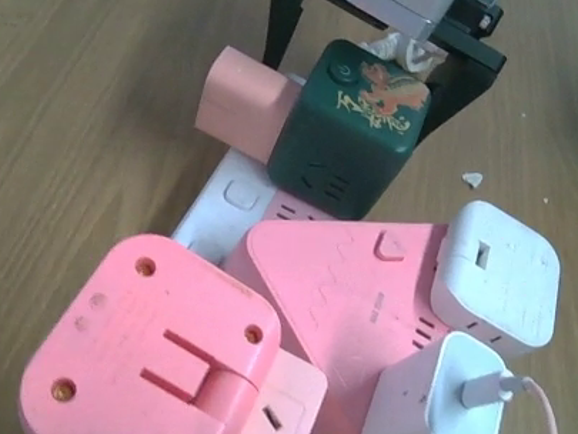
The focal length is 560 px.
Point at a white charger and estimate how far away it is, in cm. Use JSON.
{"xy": [440, 404], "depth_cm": 18.0}
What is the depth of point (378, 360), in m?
0.229
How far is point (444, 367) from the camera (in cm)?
18.7
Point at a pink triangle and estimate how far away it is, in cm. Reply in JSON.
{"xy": [338, 296], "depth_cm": 23.5}
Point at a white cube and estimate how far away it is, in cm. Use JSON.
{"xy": [497, 276], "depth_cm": 25.0}
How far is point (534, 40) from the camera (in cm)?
50.3
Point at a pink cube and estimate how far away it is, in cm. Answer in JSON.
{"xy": [169, 383], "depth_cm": 14.6}
